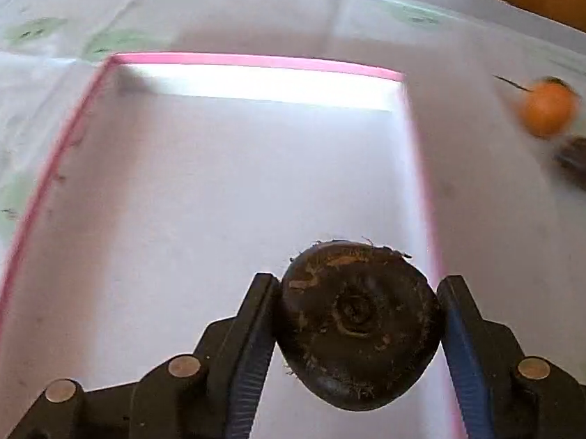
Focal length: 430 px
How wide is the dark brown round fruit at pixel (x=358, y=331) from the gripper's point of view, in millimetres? 39 millimetres
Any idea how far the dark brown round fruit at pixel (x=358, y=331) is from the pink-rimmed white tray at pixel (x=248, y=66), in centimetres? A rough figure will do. 19 centimetres
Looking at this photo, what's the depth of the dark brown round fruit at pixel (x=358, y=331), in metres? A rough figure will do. 0.09 metres
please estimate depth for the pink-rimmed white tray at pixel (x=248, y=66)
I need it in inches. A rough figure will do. 10 inches
